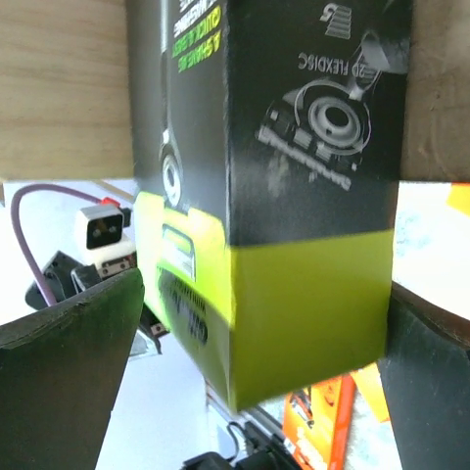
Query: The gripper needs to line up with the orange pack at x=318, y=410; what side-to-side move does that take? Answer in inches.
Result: Right 3 inches
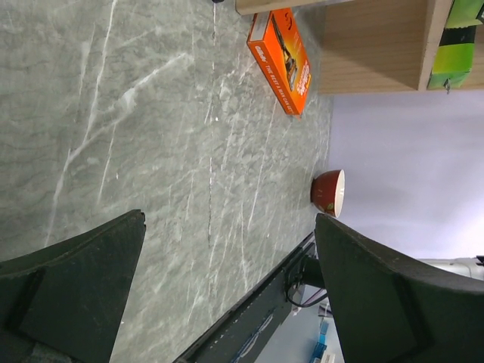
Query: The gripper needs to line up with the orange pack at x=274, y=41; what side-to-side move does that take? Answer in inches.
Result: Right 2 inches
